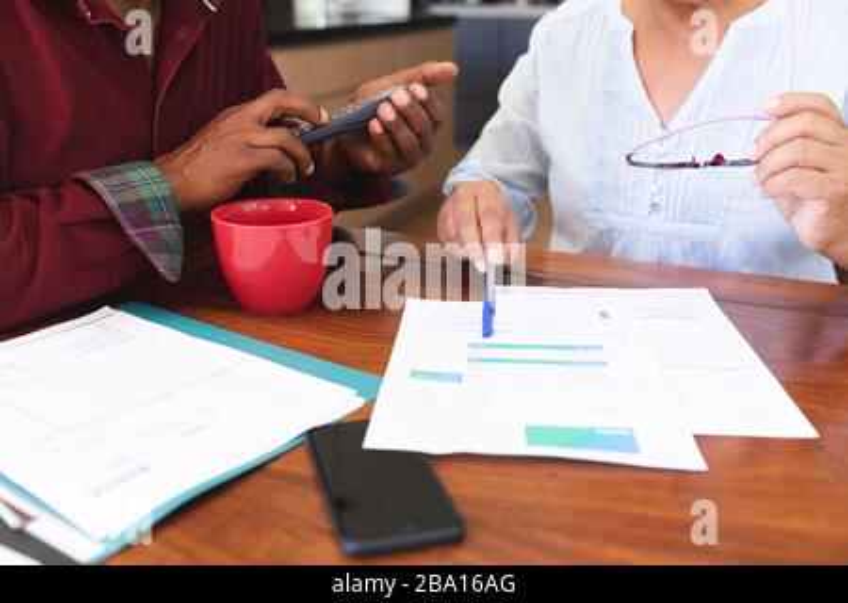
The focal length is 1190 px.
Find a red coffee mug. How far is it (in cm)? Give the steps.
Location: (274, 251)
Endpoints: (260, 200), (291, 313)
Size in pixels = √((291 − 260)² + (313 − 200)²) = 117 px
True size ≈ 9.5 cm
Depth = focal length × true size / size in pixels = 1190 × 9.5 / 117 = 96.6 cm
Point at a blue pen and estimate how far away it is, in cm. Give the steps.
Location: (489, 302)
Endpoints: (487, 338), (492, 264)
Size in pixels = √((492 − 487)² + (338 − 264)²) = 74 px
True size ≈ 5.9 cm
Depth = focal length × true size / size in pixels = 1190 × 5.9 / 74 = 94.9 cm
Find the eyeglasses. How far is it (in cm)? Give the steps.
Location: (705, 151)
Endpoints: (628, 162), (773, 119)
Size in pixels = √((773 − 628)² + (162 − 119)²) = 151 px
True size ≈ 15.5 cm
Depth = focal length × true size / size in pixels = 1190 × 15.5 / 151 = 122.2 cm
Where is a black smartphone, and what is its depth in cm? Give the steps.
Location: (381, 494)
Endpoints: (308, 440), (455, 541)
Size in pixels = √((455 − 308)² + (541 − 440)²) = 178 px
True size ≈ 11.0 cm
Depth = focal length × true size / size in pixels = 1190 × 11.0 / 178 = 73.5 cm
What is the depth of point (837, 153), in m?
0.98
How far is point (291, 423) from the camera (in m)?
0.81
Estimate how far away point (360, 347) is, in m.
0.93
